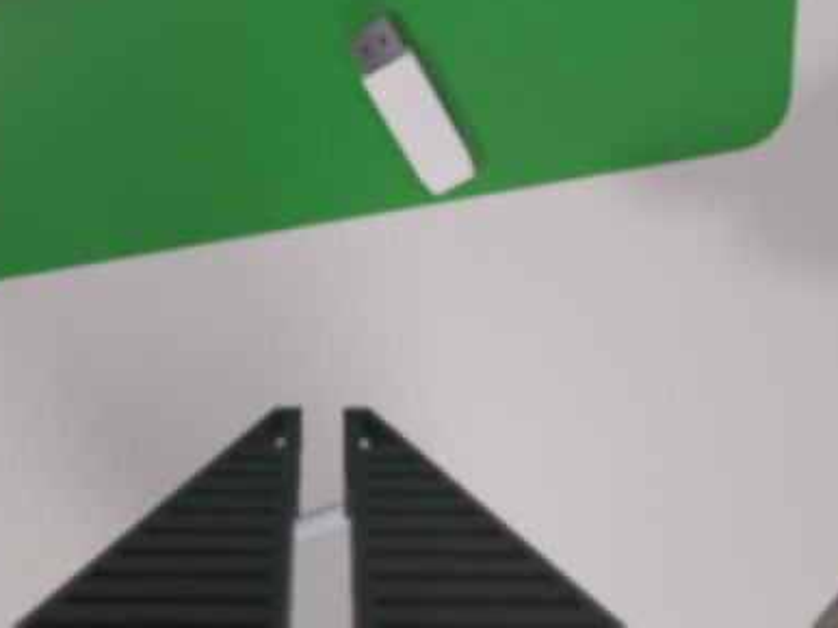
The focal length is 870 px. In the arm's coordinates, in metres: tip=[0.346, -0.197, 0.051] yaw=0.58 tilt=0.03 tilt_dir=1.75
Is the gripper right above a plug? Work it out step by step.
Plug: pixel (410, 105)
Spot straight below the gripper: (319, 156)
Error right in the image ≈ 0.025 m
Error up in the image ≈ 0.017 m
Image right, in the arm's axes = (cos(yaw), sin(yaw)) = (cos(0.58), sin(0.58)) = (0.836, 0.548)
Image up, in the arm's axes = (-sin(yaw), cos(yaw)) = (-0.548, 0.836)
Move = error right · image right + error up · image up = 0.025 · (0.836, 0.548) + 0.017 · (-0.548, 0.836) = (0.012, 0.028) m
Target = tip + move = (0.346, -0.197) + (0.012, 0.028) = (0.358, -0.169) m
Distance to move = √(0.012² + 0.028²) = 0.030 m
Lined up (within 0.02 m)? 0.030 ≥ 0.02, so no
